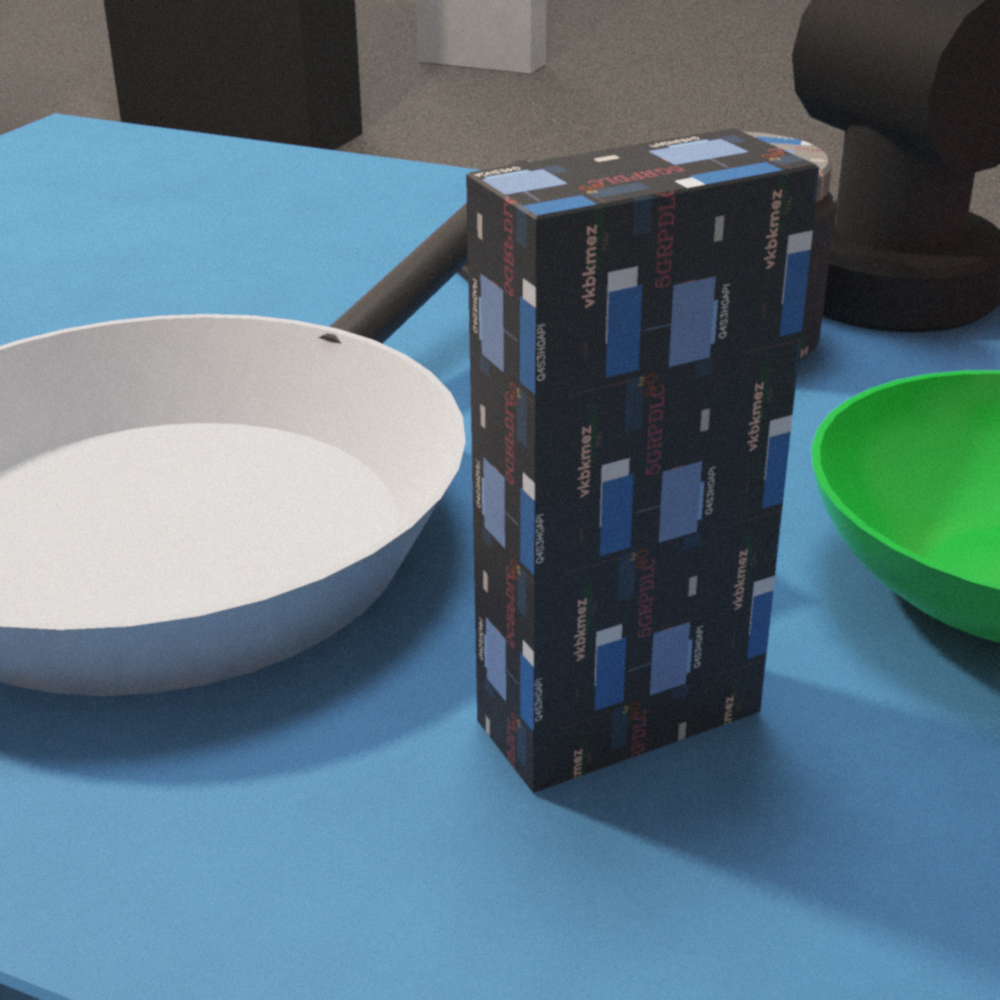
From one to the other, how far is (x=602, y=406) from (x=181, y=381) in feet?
1.02

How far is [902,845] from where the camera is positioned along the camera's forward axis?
1.386ft

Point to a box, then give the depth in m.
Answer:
(630,439), 0.394 m

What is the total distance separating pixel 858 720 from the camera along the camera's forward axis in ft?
1.55

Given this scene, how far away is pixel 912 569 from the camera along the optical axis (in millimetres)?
470

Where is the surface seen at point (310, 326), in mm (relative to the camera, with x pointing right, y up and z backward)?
(-84, 76, -635)

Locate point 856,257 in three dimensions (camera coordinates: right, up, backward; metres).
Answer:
(0.180, 0.122, -0.728)

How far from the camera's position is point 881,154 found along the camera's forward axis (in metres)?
0.71

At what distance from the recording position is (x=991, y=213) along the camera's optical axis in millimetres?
2857

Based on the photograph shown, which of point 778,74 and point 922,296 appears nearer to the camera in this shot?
point 922,296

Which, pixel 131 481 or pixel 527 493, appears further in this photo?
pixel 131 481

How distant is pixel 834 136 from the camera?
10.842ft

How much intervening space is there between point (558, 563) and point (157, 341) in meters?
0.31

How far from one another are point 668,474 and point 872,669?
136mm

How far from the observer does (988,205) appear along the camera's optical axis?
2.90 m

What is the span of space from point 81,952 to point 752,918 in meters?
0.18

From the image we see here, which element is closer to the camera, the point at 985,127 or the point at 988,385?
the point at 988,385

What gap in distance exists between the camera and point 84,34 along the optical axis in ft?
13.85
